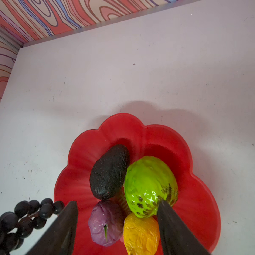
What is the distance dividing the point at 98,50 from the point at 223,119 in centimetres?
32.8

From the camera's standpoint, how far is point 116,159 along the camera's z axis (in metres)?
0.231

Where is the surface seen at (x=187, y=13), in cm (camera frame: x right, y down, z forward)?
(12.2, -22.1, 30.5)

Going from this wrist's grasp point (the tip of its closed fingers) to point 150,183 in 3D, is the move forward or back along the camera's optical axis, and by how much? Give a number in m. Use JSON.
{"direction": "forward", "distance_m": 0.084}

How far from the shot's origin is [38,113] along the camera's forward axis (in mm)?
414

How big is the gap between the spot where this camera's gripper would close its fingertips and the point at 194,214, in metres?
0.147

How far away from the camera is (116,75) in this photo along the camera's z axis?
0.336 m

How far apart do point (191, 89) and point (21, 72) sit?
594 millimetres

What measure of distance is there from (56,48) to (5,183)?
16.77 inches

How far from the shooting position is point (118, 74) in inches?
13.14

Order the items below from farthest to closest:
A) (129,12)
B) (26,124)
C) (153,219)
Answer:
1. (26,124)
2. (129,12)
3. (153,219)

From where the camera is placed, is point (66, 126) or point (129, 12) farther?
point (129, 12)

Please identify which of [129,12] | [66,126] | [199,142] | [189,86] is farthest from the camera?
[129,12]

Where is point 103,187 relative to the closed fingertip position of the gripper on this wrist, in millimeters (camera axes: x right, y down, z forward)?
(-29, 37, 125)

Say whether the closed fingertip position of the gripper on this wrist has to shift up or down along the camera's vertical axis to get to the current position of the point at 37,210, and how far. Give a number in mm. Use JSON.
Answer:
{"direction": "down", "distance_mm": 49}

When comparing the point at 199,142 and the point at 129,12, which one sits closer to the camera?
the point at 199,142

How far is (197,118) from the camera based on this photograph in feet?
0.811

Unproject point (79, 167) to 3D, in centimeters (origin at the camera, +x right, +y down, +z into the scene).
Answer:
(-9.4, 7.4, 27.4)

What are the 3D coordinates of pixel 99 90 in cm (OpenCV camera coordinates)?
(-7.0, -8.4, 34.4)

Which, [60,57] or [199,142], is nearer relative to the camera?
[199,142]

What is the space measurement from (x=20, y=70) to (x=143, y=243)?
0.651 meters

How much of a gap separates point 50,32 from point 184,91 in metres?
0.537

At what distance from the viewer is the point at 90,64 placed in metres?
0.380

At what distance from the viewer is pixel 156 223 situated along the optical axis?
0.211 m

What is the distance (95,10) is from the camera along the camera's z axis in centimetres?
40.1

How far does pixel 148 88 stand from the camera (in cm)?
29.6

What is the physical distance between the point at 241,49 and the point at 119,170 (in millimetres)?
275
